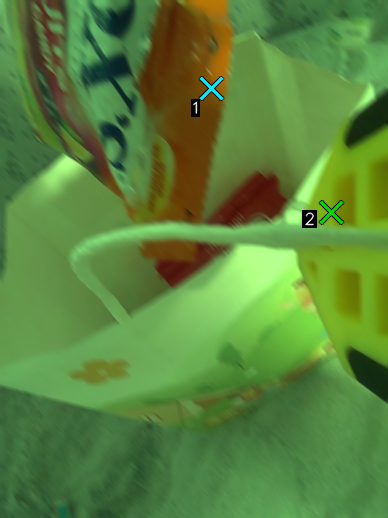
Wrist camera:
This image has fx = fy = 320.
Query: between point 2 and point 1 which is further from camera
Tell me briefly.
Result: Of point 2 and point 1, the one farther from the camera is point 1.
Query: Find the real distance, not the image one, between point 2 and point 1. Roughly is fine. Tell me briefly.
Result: The vector from point 2 to point 1 has a length of 58 mm.
